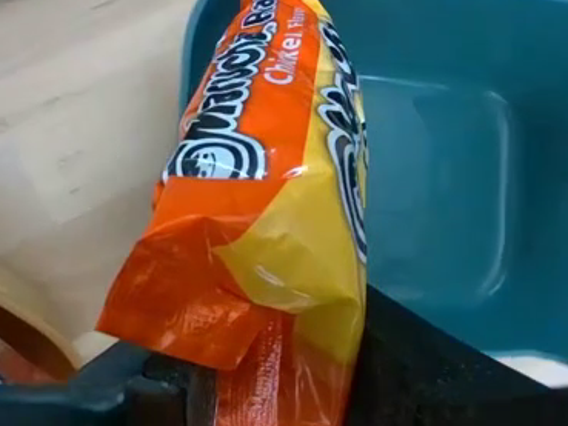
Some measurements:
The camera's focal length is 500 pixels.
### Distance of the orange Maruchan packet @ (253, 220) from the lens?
7 cm

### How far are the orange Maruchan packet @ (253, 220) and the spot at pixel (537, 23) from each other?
19 cm

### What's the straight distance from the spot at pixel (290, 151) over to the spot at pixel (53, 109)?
17 cm

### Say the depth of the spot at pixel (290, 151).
8 cm

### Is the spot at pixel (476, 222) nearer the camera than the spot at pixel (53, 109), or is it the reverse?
the spot at pixel (53, 109)

